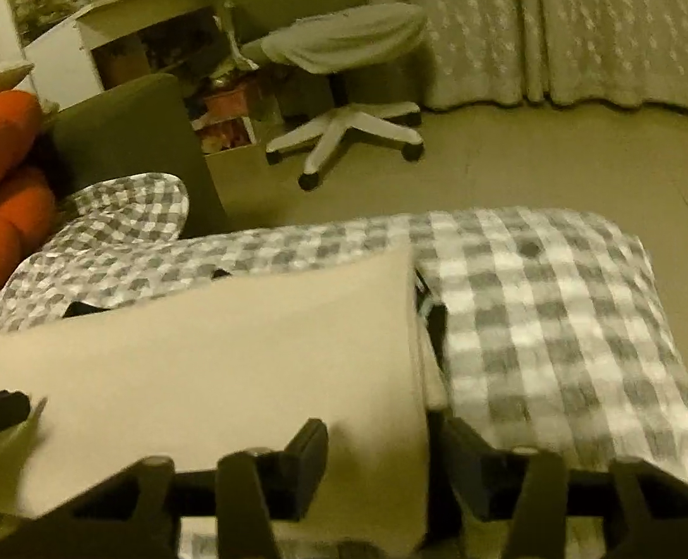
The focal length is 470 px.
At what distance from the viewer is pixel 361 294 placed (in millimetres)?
255

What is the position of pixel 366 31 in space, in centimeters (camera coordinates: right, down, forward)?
(4.6, -68.1, 116.5)

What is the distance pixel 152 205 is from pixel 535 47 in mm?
1446

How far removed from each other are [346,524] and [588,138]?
61.64 inches

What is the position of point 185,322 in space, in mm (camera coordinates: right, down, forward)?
(-98, 25, 281)

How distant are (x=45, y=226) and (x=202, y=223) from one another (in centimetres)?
27.4

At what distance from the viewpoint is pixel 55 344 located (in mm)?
305

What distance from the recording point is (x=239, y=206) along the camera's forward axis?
4.749ft

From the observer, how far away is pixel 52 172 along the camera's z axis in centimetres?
64.6

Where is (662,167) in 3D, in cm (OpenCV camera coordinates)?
(93.3, -36.0, 114.8)

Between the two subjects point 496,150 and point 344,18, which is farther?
point 496,150

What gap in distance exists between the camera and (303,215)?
1.303m

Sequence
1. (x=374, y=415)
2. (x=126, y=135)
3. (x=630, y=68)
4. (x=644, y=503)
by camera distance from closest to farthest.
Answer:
(x=644, y=503) → (x=374, y=415) → (x=126, y=135) → (x=630, y=68)

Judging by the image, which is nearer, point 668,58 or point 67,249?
point 67,249

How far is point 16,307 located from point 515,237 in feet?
1.710

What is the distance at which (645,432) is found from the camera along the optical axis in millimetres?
176

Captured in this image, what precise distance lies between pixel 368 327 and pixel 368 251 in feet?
0.372

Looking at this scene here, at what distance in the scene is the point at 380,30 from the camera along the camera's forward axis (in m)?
1.176

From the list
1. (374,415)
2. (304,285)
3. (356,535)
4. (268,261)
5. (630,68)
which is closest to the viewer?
(356,535)

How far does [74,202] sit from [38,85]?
0.783 meters

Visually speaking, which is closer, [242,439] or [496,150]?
[242,439]

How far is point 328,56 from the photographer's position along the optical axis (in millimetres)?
1165

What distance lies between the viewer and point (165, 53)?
165.0cm
